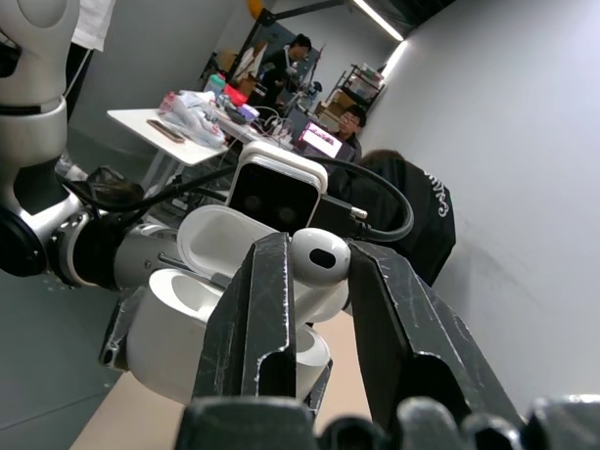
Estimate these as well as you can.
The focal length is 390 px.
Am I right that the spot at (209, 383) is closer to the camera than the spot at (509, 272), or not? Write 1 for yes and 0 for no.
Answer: 1
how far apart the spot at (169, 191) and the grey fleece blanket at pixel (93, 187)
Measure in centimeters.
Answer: Not found.
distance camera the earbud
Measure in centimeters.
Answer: 10 cm.
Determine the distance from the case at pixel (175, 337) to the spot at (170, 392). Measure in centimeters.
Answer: 2 cm.
